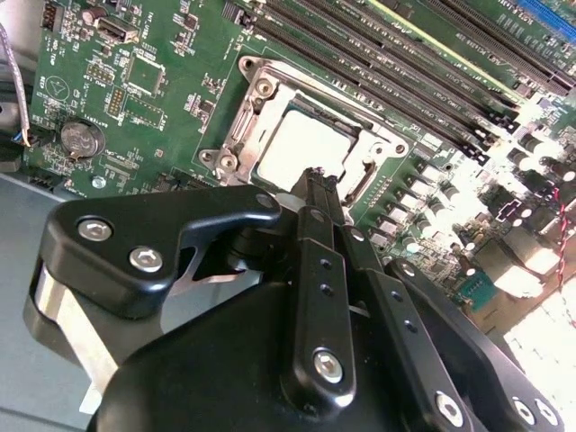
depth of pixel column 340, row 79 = 18 centimeters
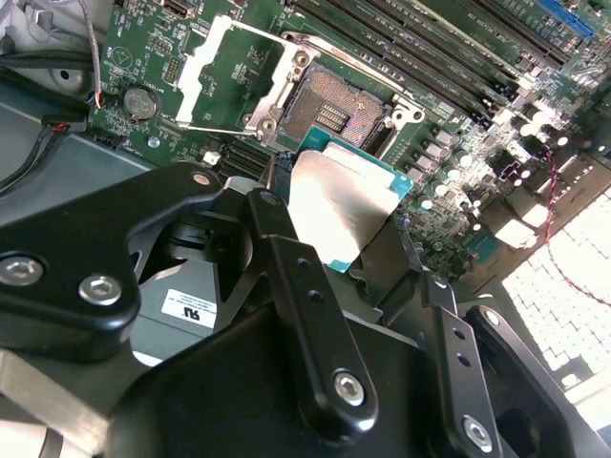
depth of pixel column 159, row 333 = 18 centimeters
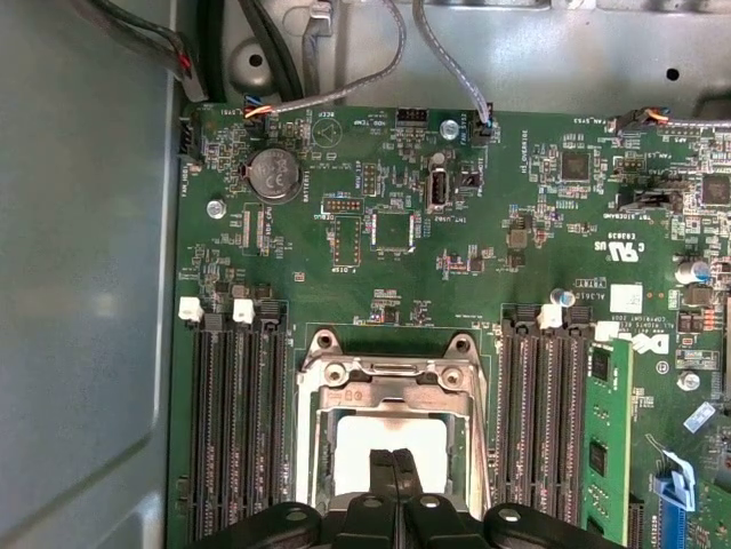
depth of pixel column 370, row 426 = 17 centimeters
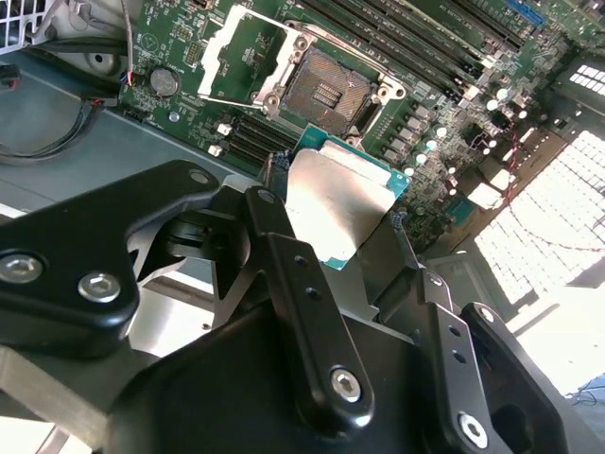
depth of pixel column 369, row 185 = 15 centimeters
